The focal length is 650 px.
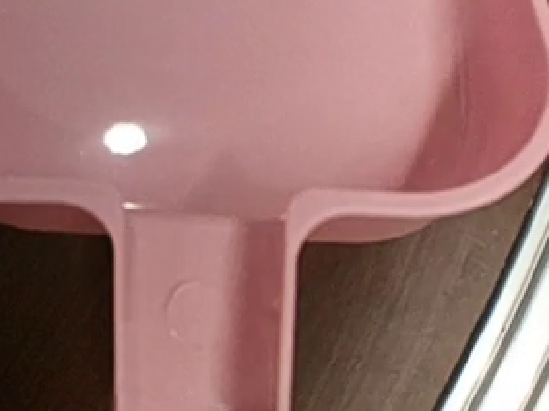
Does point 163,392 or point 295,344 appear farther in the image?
point 295,344

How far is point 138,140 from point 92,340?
21.4 cm

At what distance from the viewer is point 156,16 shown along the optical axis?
0.135 meters

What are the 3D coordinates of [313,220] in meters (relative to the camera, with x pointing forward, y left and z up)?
(0.094, -0.006, -0.002)

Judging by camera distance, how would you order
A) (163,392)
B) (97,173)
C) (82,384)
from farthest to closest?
(82,384)
(97,173)
(163,392)

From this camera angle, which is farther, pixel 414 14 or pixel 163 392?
pixel 414 14

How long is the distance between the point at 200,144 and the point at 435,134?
5.0 cm

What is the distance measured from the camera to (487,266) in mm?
338

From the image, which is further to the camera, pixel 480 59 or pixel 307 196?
pixel 480 59

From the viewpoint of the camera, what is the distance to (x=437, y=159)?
13.5 centimetres

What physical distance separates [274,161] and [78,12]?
5.3 cm

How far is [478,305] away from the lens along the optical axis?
33.3cm

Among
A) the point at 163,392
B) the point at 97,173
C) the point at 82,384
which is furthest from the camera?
the point at 82,384

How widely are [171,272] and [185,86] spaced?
0.177 ft

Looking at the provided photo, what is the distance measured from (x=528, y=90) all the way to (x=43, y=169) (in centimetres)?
9.7

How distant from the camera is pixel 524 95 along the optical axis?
0.393 ft

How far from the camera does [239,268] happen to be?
9.3 cm

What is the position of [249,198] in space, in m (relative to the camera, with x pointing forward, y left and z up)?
(0.130, 0.005, 0.001)

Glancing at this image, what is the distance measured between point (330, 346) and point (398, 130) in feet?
0.675

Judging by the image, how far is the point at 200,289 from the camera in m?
0.092

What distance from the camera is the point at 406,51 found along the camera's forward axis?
0.141 meters

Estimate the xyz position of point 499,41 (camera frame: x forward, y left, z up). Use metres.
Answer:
(0.131, -0.049, 0.034)

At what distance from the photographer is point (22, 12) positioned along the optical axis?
0.130 metres
